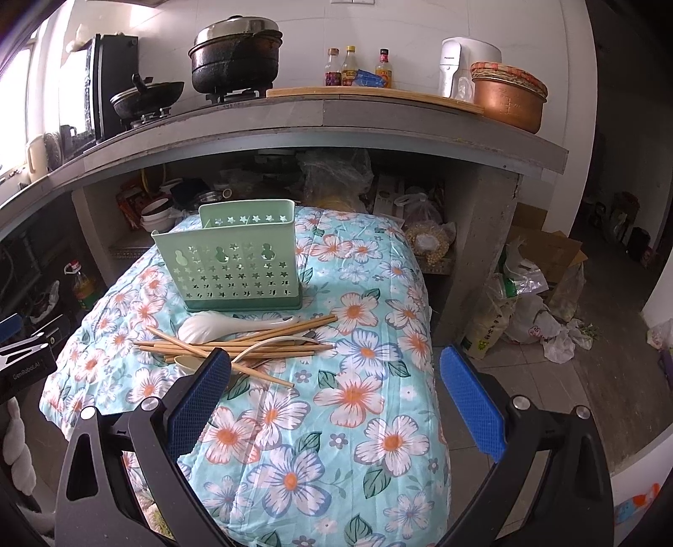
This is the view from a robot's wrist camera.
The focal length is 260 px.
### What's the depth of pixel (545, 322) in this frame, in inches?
30.8 in.

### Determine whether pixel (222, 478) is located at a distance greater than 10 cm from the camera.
Yes.

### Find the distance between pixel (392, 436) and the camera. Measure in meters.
0.219 m.

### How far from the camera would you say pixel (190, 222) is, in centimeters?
58.5 cm.

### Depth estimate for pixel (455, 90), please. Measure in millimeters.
569 mm.

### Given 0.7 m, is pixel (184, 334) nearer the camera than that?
Yes.

